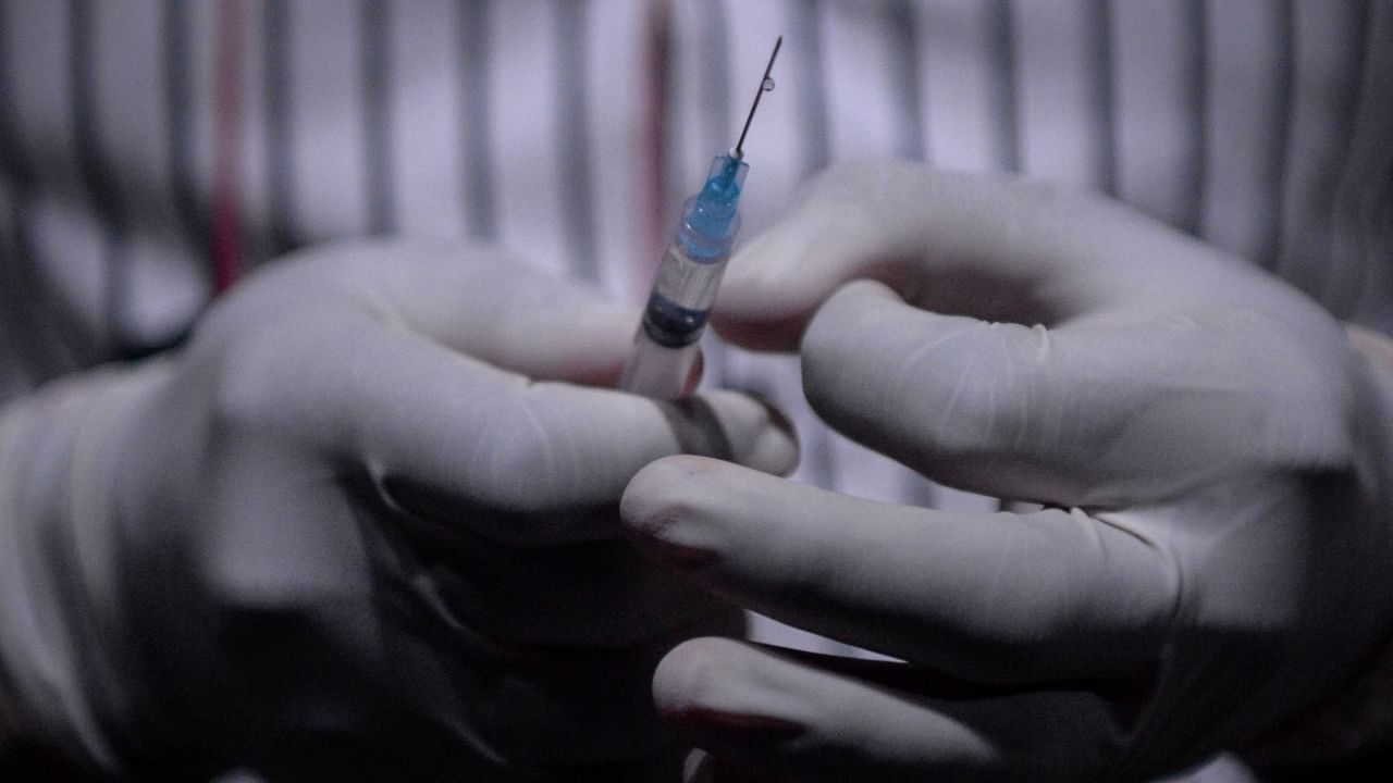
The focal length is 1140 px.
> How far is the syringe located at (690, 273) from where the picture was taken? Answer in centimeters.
16.7 centimeters
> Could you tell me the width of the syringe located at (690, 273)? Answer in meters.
0.009 meters
